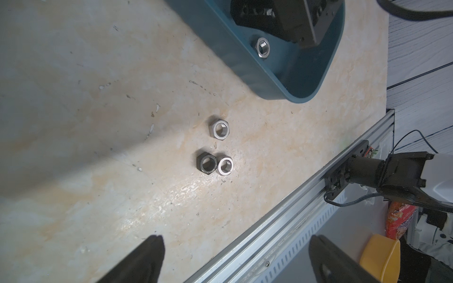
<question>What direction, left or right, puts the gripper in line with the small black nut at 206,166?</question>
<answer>left</answer>
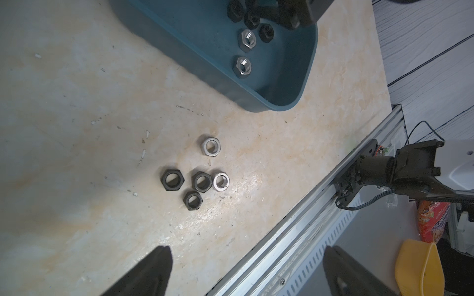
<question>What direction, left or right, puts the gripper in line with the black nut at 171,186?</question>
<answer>left</answer>
